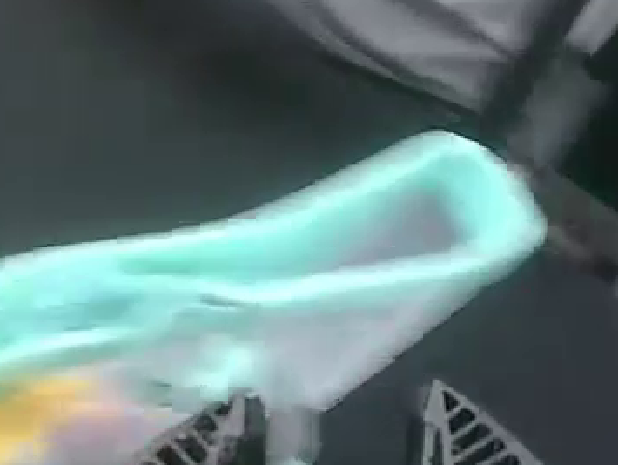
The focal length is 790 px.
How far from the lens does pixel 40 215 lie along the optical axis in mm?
397

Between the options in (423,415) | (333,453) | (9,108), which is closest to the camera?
(423,415)

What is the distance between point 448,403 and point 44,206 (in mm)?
316

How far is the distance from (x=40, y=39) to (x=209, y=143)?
0.119m

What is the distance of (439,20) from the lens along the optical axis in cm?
70.4

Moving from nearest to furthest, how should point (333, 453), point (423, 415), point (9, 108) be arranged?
point (423, 415) < point (333, 453) < point (9, 108)

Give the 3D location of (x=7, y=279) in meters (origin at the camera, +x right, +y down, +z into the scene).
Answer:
(-0.056, 0.009, 0.149)

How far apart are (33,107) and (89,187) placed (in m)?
0.063

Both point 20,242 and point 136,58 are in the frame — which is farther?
point 136,58

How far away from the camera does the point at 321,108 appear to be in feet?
1.687

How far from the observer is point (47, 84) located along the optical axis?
0.459 m

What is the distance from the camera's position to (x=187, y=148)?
0.456m

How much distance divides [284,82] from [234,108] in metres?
0.048

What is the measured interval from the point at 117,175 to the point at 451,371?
206mm

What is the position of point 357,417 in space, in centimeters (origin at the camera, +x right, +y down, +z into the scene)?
(2.3, 8.9, 37.3)

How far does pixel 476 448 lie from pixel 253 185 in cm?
34.9

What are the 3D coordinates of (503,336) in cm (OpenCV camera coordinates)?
(10.8, 5.8, 43.1)

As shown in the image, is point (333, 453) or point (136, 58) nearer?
point (333, 453)

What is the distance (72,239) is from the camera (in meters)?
0.392

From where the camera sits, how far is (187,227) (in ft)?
1.372

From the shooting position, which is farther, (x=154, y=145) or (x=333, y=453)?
(x=154, y=145)

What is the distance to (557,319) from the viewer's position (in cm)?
45.2

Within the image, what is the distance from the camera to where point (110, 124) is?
0.452 m
